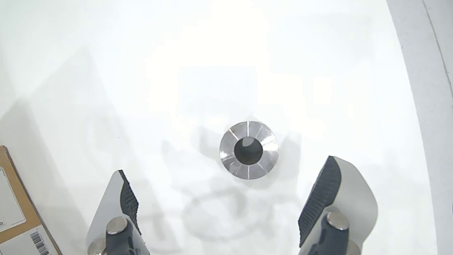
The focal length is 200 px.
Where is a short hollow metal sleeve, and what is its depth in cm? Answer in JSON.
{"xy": [247, 149], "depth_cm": 12.8}
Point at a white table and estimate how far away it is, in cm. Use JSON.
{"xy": [222, 37], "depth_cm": 16.0}
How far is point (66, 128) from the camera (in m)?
0.203
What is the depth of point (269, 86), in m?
0.162
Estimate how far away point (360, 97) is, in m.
0.153
